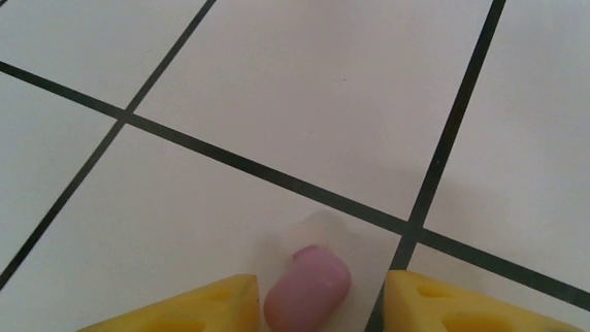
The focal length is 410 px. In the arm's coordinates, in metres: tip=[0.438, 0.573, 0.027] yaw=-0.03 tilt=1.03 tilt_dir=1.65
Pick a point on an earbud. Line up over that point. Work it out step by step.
Earbud: at (307, 293)
Going straight down, the gripper lands at: (322, 294)
Offset right in the image ≈ -0.003 m
Offset up in the image ≈ 0.000 m
Image right, in the arm's axes = (cos(yaw), sin(yaw)) = (cos(-0.03), sin(-0.03)) = (1.000, -0.030)
Image up, in the arm's axes = (-sin(yaw), cos(yaw)) = (0.030, 1.000)
Move = offset right * image right + offset up * image up = -0.003 * (1.000, -0.030) + 0.000 * (0.030, 1.000) = (-0.003, 0.000) m
Target = tip + move = (0.438, 0.573) + (-0.003, 0.000) = (0.435, 0.573) m
Length of the move = sqrt((-0.003)^2 + 0.000^2) = 0.003 m
Lined up already (within 0.02 m)? 0.003 < 0.02, so yes
